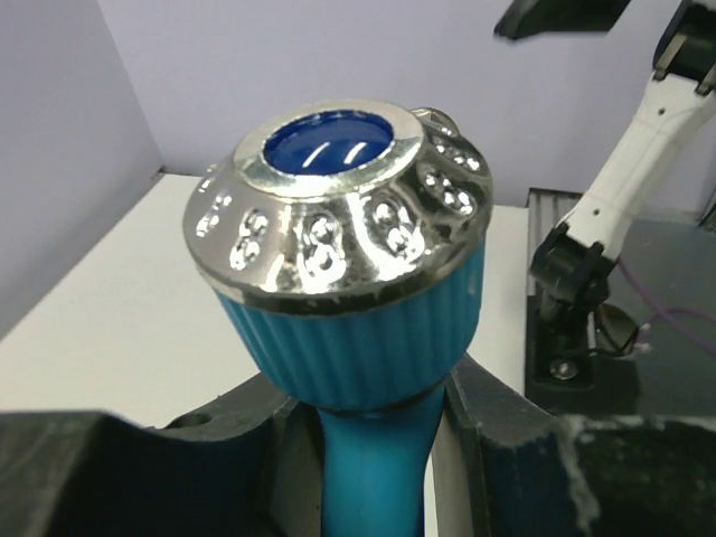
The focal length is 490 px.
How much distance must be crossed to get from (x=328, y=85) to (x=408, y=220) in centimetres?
80.6

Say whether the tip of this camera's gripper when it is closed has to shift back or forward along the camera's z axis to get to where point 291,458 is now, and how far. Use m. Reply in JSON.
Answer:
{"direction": "back", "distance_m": 0.076}

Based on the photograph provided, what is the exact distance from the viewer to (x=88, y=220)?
2.813ft

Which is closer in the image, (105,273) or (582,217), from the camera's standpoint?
(582,217)

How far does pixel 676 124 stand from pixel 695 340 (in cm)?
29.9

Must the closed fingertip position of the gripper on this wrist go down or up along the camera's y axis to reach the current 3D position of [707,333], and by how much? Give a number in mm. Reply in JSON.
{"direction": "down", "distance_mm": 68}

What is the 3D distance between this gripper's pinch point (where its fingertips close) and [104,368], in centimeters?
60.4

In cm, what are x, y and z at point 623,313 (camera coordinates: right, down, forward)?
(35.7, 6.1, 61.7)

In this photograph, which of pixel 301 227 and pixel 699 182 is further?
pixel 699 182

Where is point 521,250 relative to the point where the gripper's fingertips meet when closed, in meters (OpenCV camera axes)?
(0.247, -0.047, 0.590)

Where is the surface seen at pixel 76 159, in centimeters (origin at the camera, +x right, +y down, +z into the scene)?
(-44.8, -17.4, 82.0)

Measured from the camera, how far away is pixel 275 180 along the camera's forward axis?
6.9cm

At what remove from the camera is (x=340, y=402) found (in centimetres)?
7.7

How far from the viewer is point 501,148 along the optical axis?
0.801 metres

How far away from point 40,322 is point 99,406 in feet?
0.634

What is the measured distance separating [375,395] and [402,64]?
0.761 metres

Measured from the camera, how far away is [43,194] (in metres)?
0.770

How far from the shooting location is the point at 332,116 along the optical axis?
0.078 meters

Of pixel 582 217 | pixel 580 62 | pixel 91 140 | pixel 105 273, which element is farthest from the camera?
pixel 91 140

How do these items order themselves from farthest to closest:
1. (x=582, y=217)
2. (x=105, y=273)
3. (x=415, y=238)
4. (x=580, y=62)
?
(x=105, y=273) → (x=580, y=62) → (x=582, y=217) → (x=415, y=238)

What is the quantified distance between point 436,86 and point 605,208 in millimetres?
375

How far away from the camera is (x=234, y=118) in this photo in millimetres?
902

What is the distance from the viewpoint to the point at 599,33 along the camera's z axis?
21.4cm

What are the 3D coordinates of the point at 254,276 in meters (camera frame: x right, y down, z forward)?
(-0.013, 0.001, 0.063)

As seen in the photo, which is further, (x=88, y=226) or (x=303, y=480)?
(x=88, y=226)

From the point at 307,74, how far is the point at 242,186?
803 millimetres

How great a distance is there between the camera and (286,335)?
0.067 meters
